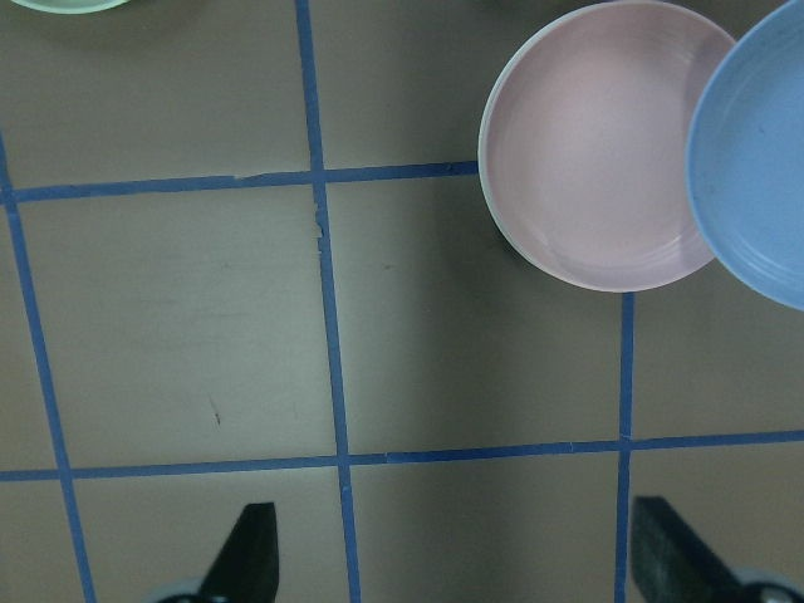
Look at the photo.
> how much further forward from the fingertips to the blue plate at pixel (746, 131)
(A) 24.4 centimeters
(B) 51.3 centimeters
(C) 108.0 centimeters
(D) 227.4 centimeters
(A) 24.4 centimeters
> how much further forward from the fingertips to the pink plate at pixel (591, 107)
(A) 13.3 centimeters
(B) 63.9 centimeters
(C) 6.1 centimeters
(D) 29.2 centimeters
(D) 29.2 centimeters
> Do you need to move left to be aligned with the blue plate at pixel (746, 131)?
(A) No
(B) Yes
(A) No
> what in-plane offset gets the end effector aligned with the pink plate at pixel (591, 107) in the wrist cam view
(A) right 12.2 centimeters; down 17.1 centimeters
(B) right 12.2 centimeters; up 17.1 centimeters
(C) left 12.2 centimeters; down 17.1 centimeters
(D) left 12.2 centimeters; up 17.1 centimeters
(B) right 12.2 centimeters; up 17.1 centimeters
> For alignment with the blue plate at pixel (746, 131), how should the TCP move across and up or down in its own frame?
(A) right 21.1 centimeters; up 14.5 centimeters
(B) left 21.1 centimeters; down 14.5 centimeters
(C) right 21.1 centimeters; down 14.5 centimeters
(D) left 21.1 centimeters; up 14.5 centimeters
(A) right 21.1 centimeters; up 14.5 centimeters
